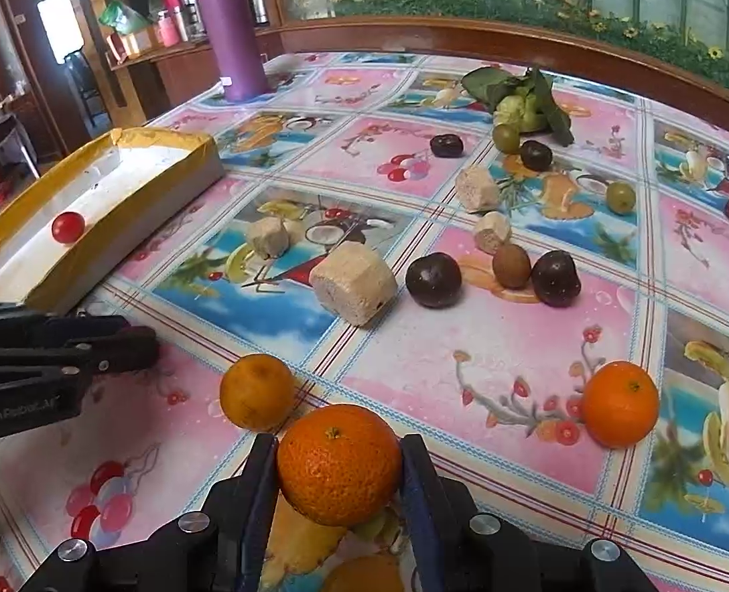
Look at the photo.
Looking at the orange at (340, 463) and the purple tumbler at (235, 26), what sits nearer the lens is the orange.
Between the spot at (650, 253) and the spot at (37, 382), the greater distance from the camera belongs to the spot at (650, 253).
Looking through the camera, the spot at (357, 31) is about 118.3cm away.
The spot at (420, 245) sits 24.2cm from the camera.
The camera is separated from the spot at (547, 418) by 15.8cm.
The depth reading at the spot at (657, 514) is 11.9cm.
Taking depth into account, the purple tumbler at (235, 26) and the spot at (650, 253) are 52.7cm apart.
